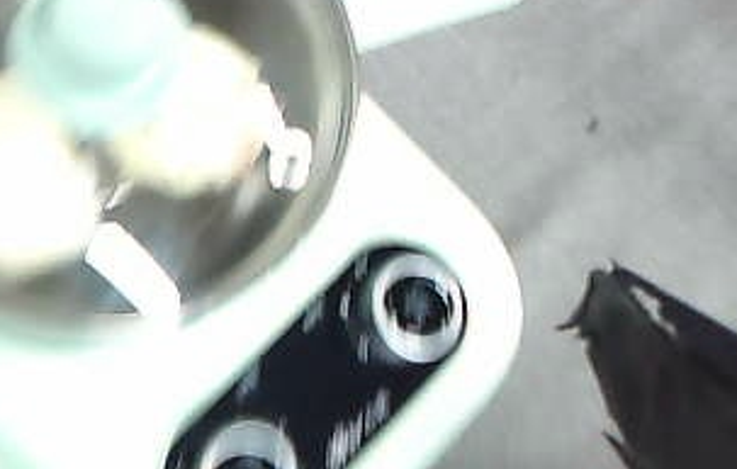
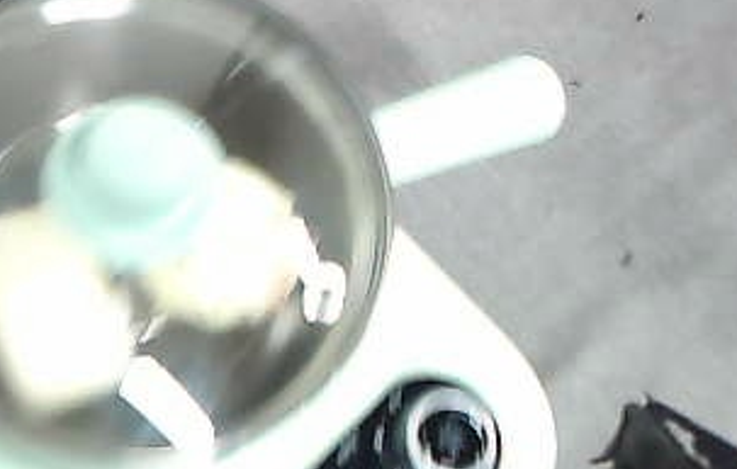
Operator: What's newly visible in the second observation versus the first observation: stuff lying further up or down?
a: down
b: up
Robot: b
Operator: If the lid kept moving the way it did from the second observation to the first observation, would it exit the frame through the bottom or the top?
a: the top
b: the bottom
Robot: a
